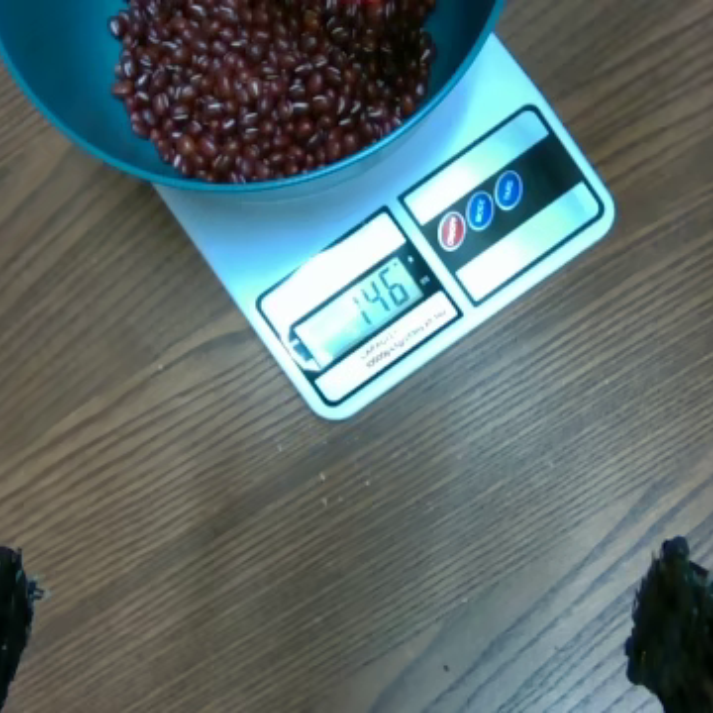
**Question:** Compared with the jaws, is the blue bowl at [56, 46] on the left or the right?
(1) right
(2) left
**Answer:** 2

**Question:** Compared with the jaws, is the white scale at [369, 268] on the left or the right?
(1) right
(2) left
**Answer:** 1

**Question:** After going 120 millimetres forward, am I still short of the blue bowl at [56, 46]?
(1) No
(2) Yes
**Answer:** 2

**Question:** The white scale at [369, 268]: how far in front of the fingers, along the direction the hand points?
(1) 185 millimetres
(2) 346 millimetres
**Answer:** 1

